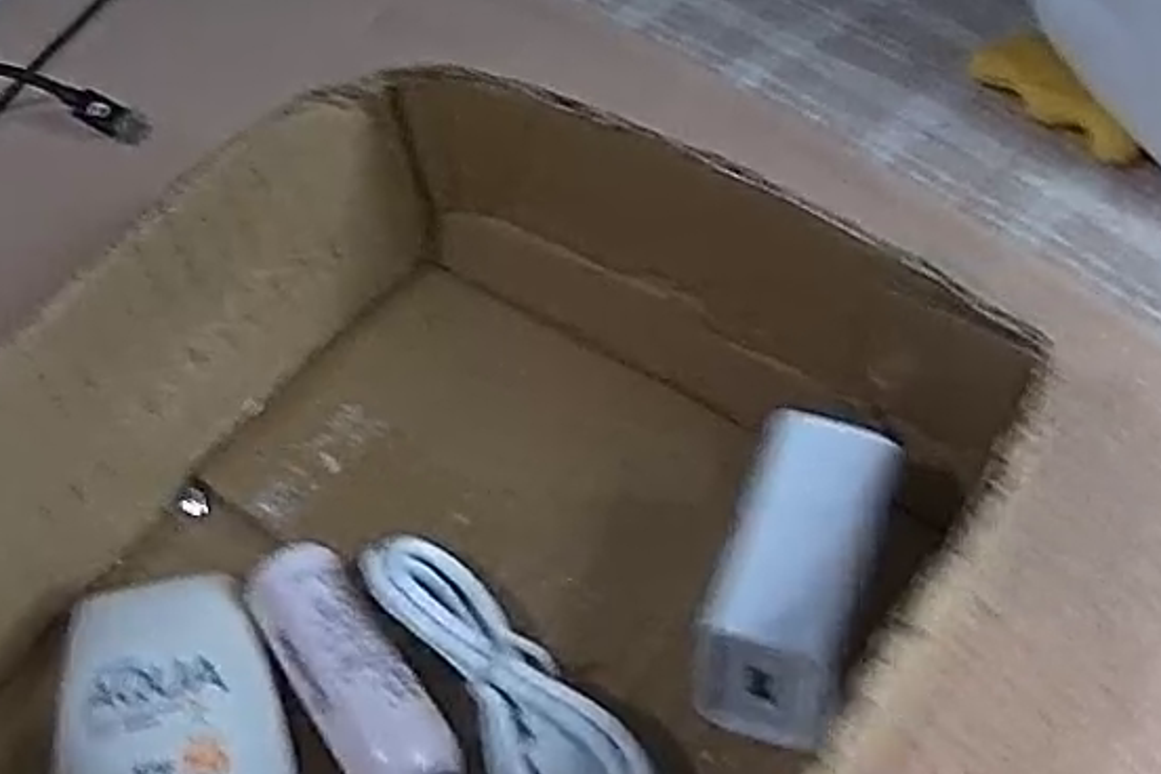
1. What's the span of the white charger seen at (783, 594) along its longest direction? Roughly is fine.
2 in
